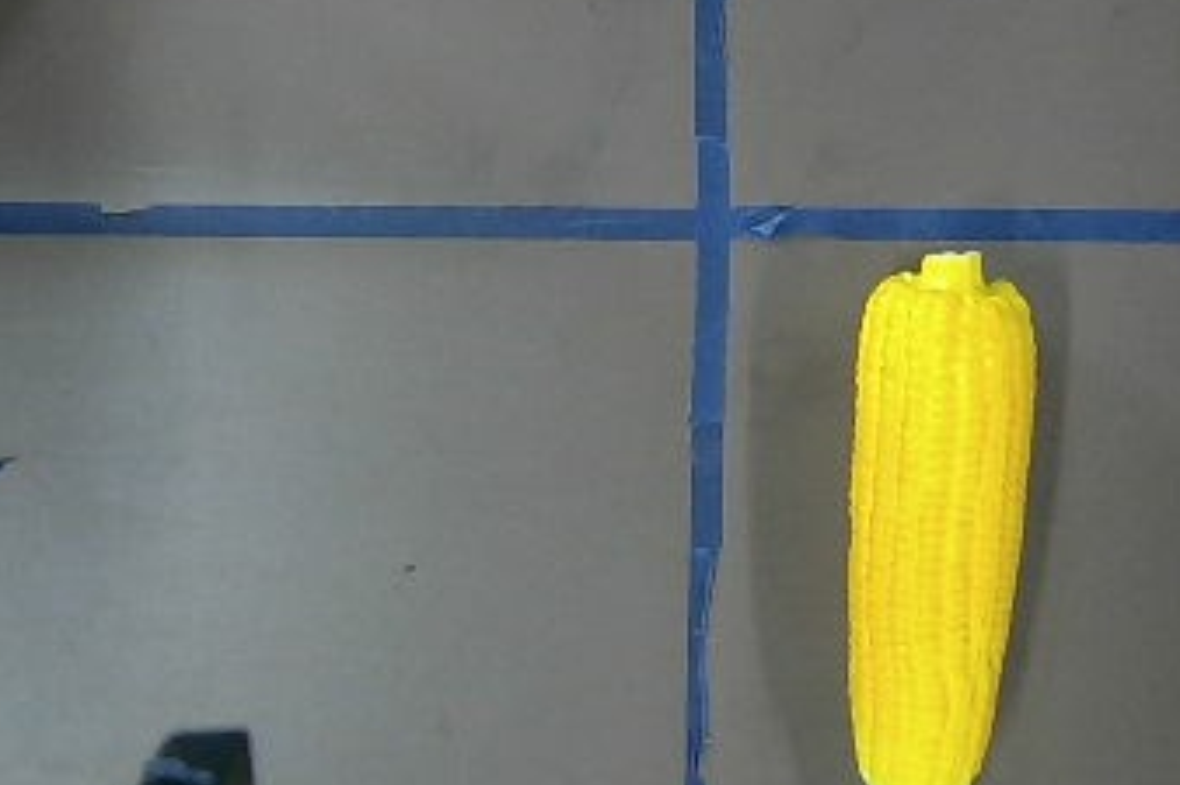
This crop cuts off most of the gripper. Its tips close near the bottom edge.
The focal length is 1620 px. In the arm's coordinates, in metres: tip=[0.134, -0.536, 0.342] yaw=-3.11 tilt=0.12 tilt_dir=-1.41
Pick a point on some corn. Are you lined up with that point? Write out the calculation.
Corn: at (944, 559)
Spot straight below the gripper: (685, 375)
Error right in the image: about 0.071 m
Error up in the image: about -0.049 m
Image right, in the arm's axes = (cos(yaw), sin(yaw)) = (cos(-3.11), sin(-3.11)) = (-1.000, -0.032)
Image up, in the arm's axes = (-sin(yaw), cos(yaw)) = (0.032, -1.000)
Move = error right * image right + error up * image up = 0.071 * (-1.000, -0.032) + (-0.049) * (0.032, -1.000) = (-0.073, 0.047) m
New position = tip + move = (0.134, -0.536) + (-0.073, 0.047) = (0.061, -0.489) m
Distance to move = sqrt((-0.073)^2 + 0.047^2) = 0.087 m
Lined up (within 0.02 m)? 0.087 >= 0.02, so no
